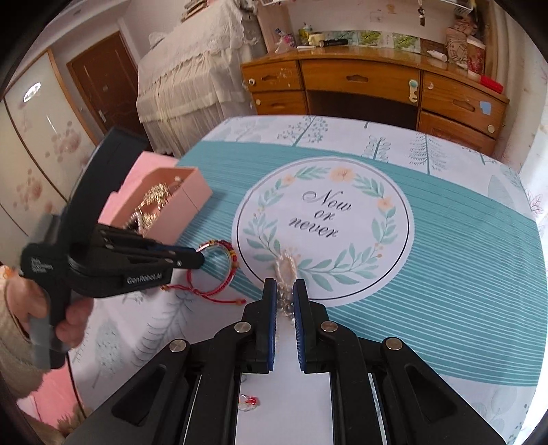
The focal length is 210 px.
Looking at this photo, what's the depth of the spot at pixel column 409, row 189? Give it in inches. Just the number.
8.7
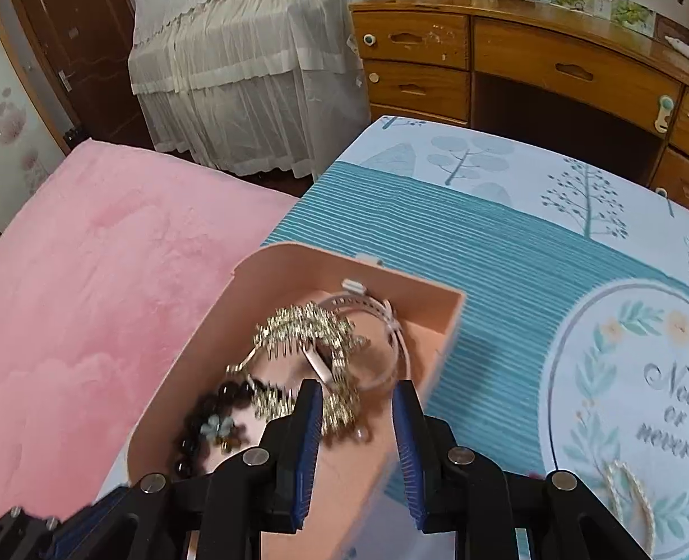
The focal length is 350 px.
Looking at this photo, what's the depth of the spot at pixel column 409, row 286? Give it in inches. Just the number.
7.1
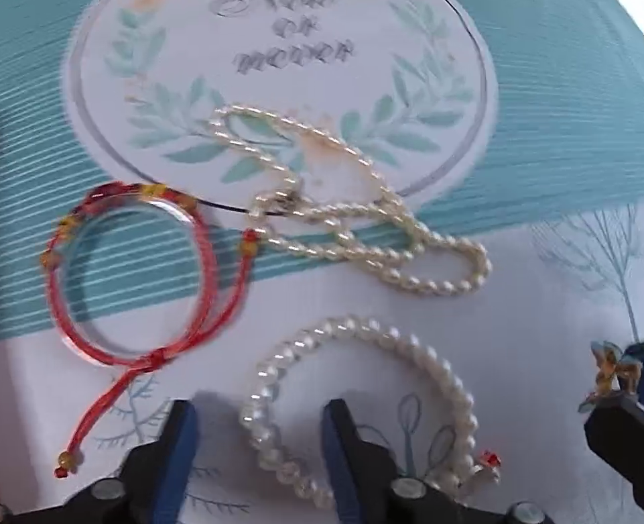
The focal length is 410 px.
Looking at this photo, what's the depth of the spot at pixel column 70, row 51? Give it in inches. Just the number.
6.0
